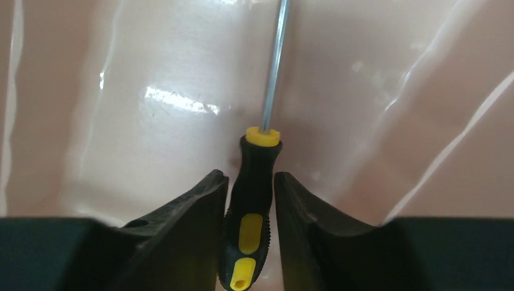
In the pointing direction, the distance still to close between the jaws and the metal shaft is 31 mm.
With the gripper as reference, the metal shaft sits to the right.
